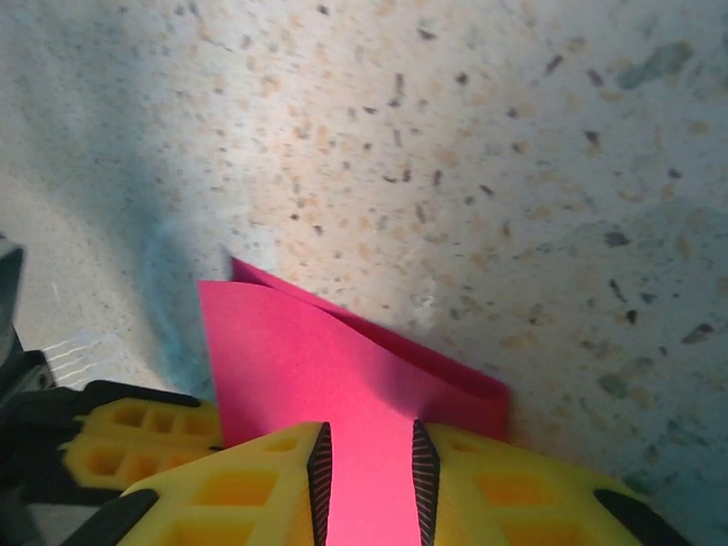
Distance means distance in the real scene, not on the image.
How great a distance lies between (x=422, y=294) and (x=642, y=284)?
0.125 feet

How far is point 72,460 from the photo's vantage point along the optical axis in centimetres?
12.9

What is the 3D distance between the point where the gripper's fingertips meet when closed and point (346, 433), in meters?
0.027

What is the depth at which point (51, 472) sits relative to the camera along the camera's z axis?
0.124 meters

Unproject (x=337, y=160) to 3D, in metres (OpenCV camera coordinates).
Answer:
(-0.006, -0.024, 0.092)

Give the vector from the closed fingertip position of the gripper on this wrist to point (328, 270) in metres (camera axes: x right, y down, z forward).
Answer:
(-0.010, -0.036, 0.012)

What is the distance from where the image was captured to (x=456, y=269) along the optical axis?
0.264 feet

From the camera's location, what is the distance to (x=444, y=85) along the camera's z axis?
0.233 ft

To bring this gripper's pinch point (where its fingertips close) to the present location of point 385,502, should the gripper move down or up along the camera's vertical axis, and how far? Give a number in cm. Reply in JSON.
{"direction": "down", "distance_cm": 2.5}

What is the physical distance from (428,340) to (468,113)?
4.4cm

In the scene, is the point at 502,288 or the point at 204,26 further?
the point at 204,26

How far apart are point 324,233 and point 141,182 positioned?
99 millimetres

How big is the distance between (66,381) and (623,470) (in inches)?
20.18

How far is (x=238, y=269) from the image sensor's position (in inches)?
5.28

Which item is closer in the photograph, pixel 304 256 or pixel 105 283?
pixel 304 256

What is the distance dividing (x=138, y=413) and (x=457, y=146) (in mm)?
145

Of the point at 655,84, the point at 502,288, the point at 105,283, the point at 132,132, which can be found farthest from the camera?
the point at 105,283

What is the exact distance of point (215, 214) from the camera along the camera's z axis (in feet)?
0.438

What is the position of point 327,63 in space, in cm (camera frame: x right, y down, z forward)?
(-0.7, -4.1, 8.6)

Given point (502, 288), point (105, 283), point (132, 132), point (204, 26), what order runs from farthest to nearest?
point (105, 283)
point (132, 132)
point (204, 26)
point (502, 288)

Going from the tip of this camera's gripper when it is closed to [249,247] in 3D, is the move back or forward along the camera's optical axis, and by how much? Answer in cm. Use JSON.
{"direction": "forward", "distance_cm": 3.3}

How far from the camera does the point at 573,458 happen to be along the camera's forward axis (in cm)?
7.6

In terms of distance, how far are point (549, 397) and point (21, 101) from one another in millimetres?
296

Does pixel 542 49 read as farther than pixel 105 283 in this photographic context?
No

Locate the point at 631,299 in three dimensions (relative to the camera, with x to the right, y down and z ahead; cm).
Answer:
(3.7, 0.3, 6.2)

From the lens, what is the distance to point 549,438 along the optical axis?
0.078 meters

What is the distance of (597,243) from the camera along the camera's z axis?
0.063 meters
